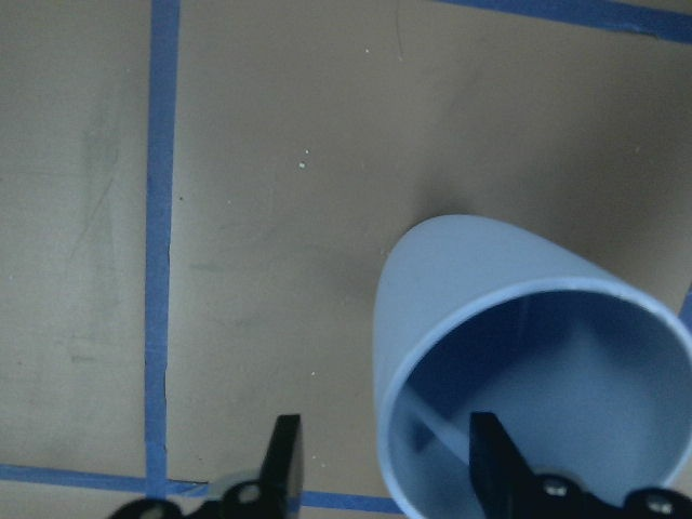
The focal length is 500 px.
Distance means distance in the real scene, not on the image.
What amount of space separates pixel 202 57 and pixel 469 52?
98 mm

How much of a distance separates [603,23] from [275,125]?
0.127 m

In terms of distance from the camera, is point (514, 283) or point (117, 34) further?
point (117, 34)

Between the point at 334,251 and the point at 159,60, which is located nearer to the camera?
the point at 159,60

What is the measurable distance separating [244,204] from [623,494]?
157 millimetres

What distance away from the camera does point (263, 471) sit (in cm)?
11.9

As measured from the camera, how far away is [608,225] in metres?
0.209

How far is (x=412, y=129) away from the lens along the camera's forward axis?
0.637 feet

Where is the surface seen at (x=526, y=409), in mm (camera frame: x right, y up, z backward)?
(61, -50, -170)

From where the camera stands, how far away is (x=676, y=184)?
8.02 inches

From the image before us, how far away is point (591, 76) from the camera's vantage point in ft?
0.620

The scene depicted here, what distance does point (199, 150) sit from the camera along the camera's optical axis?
195 millimetres

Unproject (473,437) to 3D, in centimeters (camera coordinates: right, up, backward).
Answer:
(3.4, -4.7, -13.4)

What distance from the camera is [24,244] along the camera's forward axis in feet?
0.672

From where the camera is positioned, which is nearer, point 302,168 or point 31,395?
point 302,168

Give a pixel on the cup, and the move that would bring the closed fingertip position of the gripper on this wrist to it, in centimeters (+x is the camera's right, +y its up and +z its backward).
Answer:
(519, 357), offset (5.3, 2.2, -2.9)

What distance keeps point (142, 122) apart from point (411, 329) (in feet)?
0.429

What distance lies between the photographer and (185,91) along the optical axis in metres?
0.187
